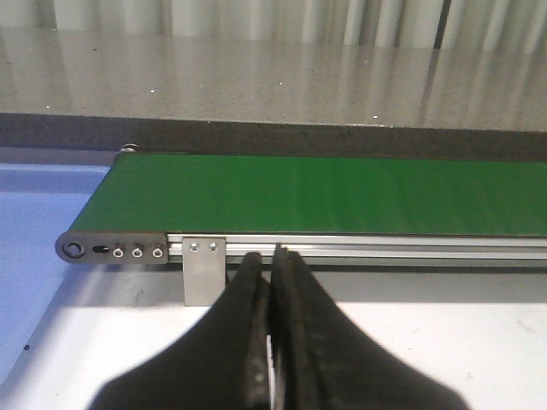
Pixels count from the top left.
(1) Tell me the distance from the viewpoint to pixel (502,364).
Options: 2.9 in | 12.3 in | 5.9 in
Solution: 12.3 in
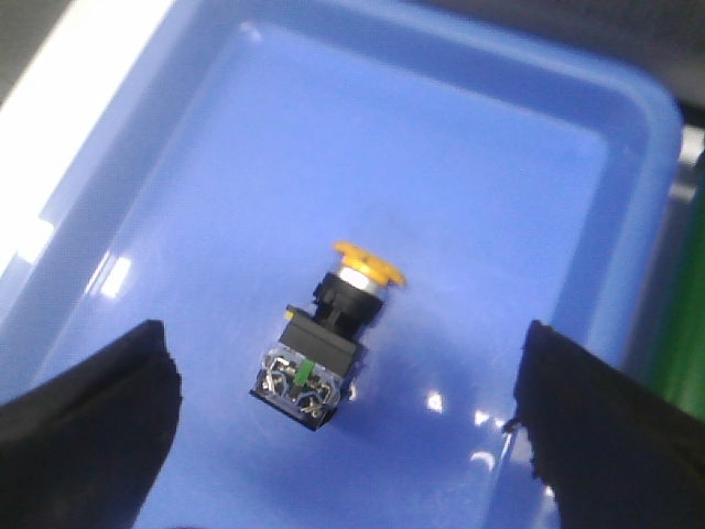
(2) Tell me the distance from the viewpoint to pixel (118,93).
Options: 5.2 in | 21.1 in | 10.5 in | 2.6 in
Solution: 10.5 in
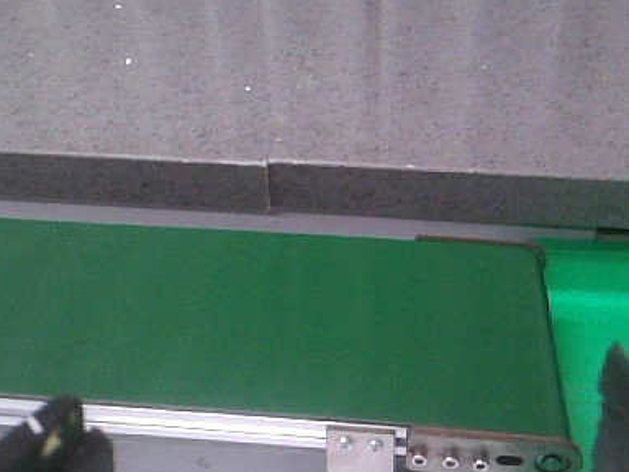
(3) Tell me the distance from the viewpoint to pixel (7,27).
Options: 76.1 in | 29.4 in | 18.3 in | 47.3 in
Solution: 29.4 in
